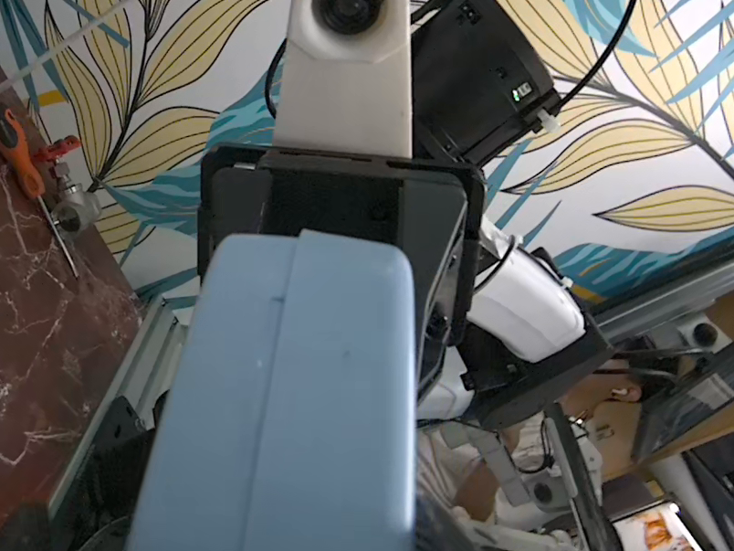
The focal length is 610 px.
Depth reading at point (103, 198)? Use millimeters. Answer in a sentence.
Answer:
It's roughly 761 mm from the lens.
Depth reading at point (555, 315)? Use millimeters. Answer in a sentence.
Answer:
It's roughly 504 mm from the lens.
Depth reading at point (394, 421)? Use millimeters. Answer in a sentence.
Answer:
It's roughly 100 mm from the lens.
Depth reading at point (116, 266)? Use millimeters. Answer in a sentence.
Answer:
It's roughly 737 mm from the lens.
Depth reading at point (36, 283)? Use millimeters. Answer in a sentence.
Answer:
It's roughly 559 mm from the lens.
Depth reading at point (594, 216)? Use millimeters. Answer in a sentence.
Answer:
It's roughly 826 mm from the lens.
